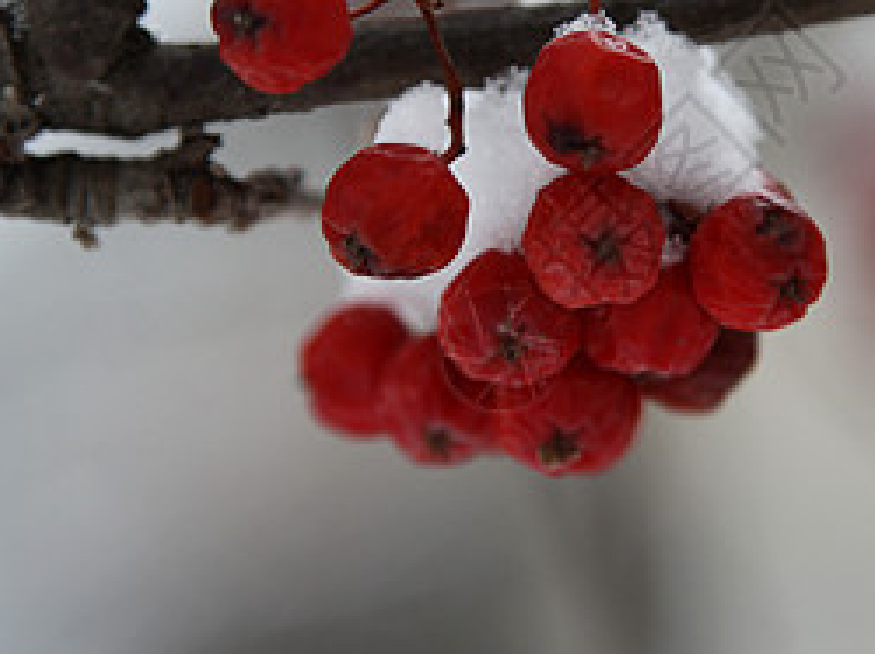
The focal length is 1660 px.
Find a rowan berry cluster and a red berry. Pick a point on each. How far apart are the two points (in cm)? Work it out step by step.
Rowan berry cluster: at (551, 285), depth ≈ 9.8 cm
Red berry: at (505, 330), depth ≈ 10.0 cm
Gap across the image ≈ 0.4 cm
Depth gap = 10.0 - 9.8 = 0.2 cm
Distance = sqrt(gap across the image^2 + depth gap^2) = sqrt(0.4^2 + 0.2^2) = 0.4 cm
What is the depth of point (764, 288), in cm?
9.9
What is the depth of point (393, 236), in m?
0.09
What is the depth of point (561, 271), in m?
0.10
